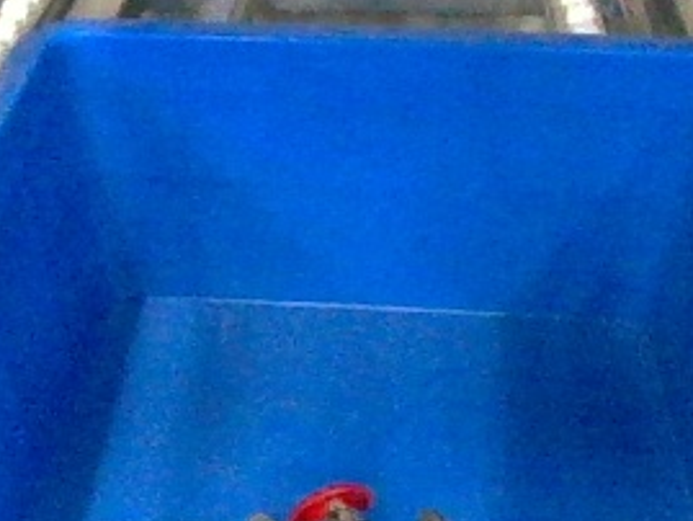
Compute the depth of the point at column 300, row 452 in camera coordinates. (Unit: cm)
Answer:
50.4
What's the distance from my viewpoint to the point at column 452, row 478 (cm)?
Answer:
49.4
Tell me if the point at column 413, row 473 is farther away than the point at column 586, row 11.
Answer:
no
quick q: the point at column 405, row 465 under 90 cm from the cam?
Answer:
yes
the depth at the point at column 153, row 398 (cm)?
Answer:
53.0
Depth to the point at column 604, row 321, please. (Unit: cm)
Answer:
58.4
What distance is there between the point at column 300, row 452 and the point at column 604, row 321 (cm)?
Answer:
19.6
Calculate the distance from the point at column 405, row 465 to the point at column 586, row 11. (Unit: cm)
Answer:
48.5
